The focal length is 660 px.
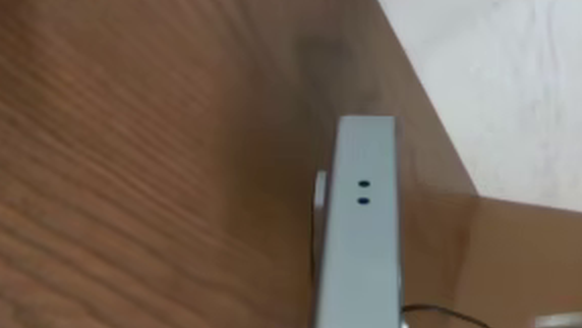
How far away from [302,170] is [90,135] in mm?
233

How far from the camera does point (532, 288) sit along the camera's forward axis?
101.4cm

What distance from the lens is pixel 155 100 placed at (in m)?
0.38

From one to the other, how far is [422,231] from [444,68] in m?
0.24

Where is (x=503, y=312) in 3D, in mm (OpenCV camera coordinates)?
(339, 237, 1025)

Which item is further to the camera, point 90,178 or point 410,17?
point 410,17

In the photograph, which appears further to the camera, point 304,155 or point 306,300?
point 306,300

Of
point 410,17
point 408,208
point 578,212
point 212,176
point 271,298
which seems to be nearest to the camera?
point 212,176

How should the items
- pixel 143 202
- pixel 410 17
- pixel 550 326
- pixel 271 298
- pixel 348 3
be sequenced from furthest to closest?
1. pixel 410 17
2. pixel 348 3
3. pixel 271 298
4. pixel 143 202
5. pixel 550 326

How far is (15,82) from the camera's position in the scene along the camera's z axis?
30.3 centimetres

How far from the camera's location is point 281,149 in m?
0.52

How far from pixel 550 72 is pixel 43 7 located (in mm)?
509

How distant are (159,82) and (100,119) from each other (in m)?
0.05

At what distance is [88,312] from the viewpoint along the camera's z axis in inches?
14.33

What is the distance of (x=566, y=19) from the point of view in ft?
1.84

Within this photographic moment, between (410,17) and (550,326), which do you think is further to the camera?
(410,17)

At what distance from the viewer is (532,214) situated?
1062mm

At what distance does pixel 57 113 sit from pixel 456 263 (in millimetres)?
845

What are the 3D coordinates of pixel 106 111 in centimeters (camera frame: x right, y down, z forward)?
(-9.5, -2.7, 35.3)

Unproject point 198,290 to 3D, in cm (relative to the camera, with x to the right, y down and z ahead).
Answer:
(-6.1, 8.5, 44.9)

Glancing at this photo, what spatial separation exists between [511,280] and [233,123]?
737 millimetres

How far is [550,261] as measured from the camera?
3.346 ft

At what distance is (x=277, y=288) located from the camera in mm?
547
